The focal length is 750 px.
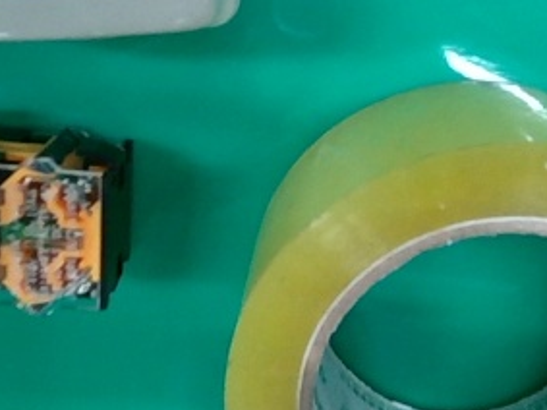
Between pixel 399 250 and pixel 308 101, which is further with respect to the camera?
pixel 308 101

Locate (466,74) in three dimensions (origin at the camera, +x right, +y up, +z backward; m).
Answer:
(0.046, 0.031, -0.173)

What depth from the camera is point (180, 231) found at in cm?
19.3

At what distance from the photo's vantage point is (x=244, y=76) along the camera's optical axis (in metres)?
0.177

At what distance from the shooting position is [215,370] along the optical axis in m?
0.208

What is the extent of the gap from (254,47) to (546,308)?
0.334ft

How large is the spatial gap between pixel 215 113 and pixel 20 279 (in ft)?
0.189

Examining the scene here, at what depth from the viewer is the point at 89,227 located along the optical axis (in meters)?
0.163

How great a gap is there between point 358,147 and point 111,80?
2.53 inches

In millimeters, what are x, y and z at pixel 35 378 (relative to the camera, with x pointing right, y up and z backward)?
(-65, -47, -212)

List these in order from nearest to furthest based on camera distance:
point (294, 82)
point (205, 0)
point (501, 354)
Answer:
point (205, 0) < point (294, 82) < point (501, 354)

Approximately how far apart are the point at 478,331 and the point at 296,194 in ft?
0.237

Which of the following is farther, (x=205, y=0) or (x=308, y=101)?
(x=308, y=101)

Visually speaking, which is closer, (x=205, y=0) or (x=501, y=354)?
(x=205, y=0)

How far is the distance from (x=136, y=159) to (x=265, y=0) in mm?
50

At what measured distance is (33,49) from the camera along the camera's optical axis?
0.581ft

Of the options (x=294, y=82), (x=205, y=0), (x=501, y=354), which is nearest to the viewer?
(x=205, y=0)

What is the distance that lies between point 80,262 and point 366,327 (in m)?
0.078

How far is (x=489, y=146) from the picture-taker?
129 millimetres

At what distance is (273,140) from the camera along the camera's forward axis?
0.182m

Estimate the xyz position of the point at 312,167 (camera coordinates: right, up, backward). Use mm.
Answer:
(9, 9, -166)

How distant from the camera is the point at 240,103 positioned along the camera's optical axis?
17.9 centimetres

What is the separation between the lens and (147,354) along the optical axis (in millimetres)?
207
